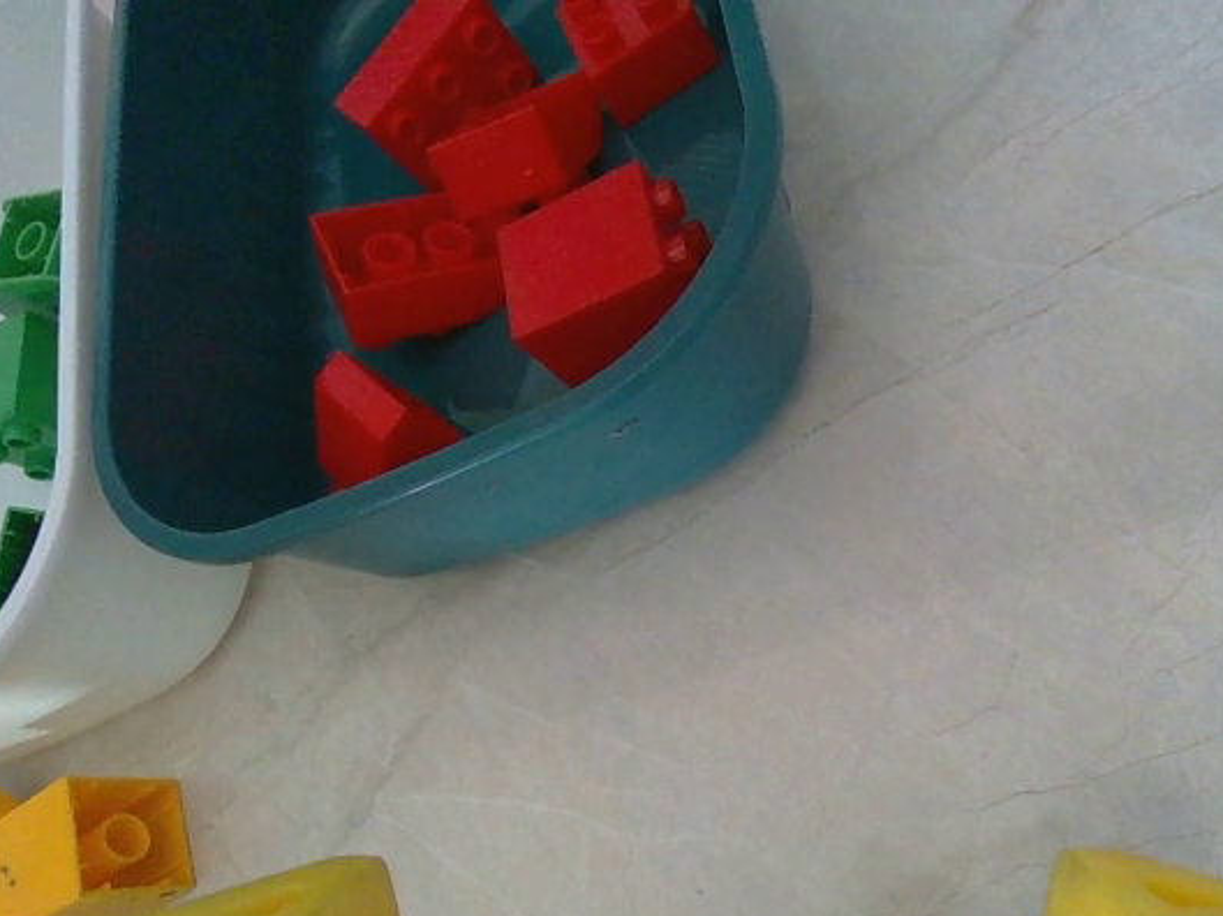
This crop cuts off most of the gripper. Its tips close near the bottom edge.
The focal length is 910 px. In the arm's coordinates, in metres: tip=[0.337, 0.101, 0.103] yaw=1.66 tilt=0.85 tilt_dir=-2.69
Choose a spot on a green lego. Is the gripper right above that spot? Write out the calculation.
Green lego: pixel (17, 283)
Where the gripper would land: (898, 882)
Offset right in the image: about -0.242 m
Offset up in the image: about 0.170 m
Image right, in the arm's axes = (cos(yaw), sin(yaw)) = (cos(1.66), sin(1.66)) = (-0.089, 0.996)
Image up, in the arm's axes = (-sin(yaw), cos(yaw)) = (-0.996, -0.089)
Move = offset right * image right + offset up * image up = -0.242 * (-0.089, 0.996) + 0.170 * (-0.996, -0.089) = (-0.148, -0.256) m
Goal = tip + move = (0.337, 0.101) + (-0.148, -0.256) = (0.189, -0.155) m
Distance to move = sqrt((-0.148)^2 + (-0.256)^2) = 0.296 m
Lined up (within 0.02 m)? 0.296 >= 0.02, so no
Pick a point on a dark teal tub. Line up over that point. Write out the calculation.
Dark teal tub: pixel (230, 139)
Where the gripper would land: (898, 882)
Offset right in the image: about -0.169 m
Offset up in the image: about 0.202 m
Image right, in the arm's axes = (cos(yaw), sin(yaw)) = (cos(1.66), sin(1.66)) = (-0.089, 0.996)
Image up, in the arm's axes = (-sin(yaw), cos(yaw)) = (-0.996, -0.089)
Move = offset right * image right + offset up * image up = -0.169 * (-0.089, 0.996) + 0.202 * (-0.996, -0.089) = (-0.186, -0.186) m
Goal = tip + move = (0.337, 0.101) + (-0.186, -0.186) = (0.151, -0.085) m
Distance to move = sqrt((-0.186)^2 + (-0.186)^2) = 0.263 m
Lined up to begin with (within 0.02 m)? 0.263 >= 0.02, so no
